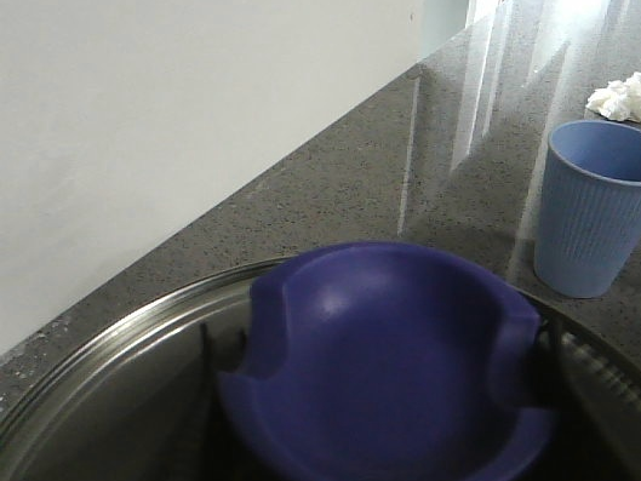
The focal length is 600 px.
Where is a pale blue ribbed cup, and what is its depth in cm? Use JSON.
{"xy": [594, 196], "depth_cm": 35.7}
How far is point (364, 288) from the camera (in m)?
0.134
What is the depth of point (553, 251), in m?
0.396
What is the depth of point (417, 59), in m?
0.746
